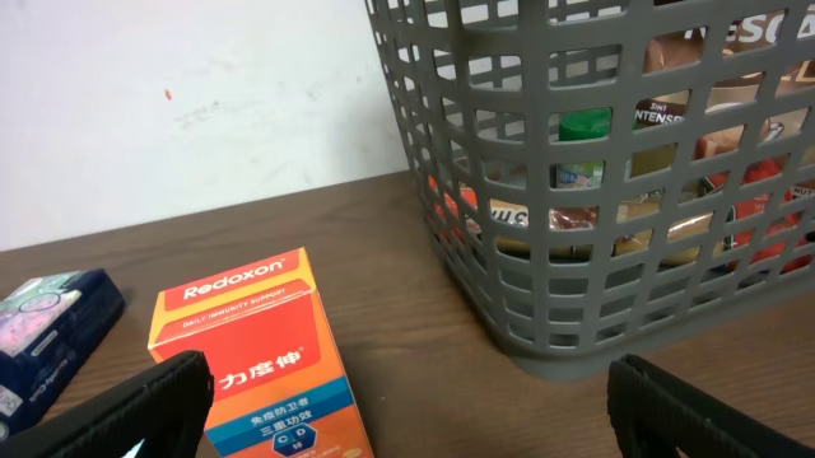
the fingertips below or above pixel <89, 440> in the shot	Above
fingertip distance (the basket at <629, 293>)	18 cm
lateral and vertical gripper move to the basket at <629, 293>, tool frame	Right by 12 cm, then down by 6 cm
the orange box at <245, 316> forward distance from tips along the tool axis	6 cm
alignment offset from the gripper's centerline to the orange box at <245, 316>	Left by 7 cm, then down by 3 cm
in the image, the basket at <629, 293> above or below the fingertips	Above
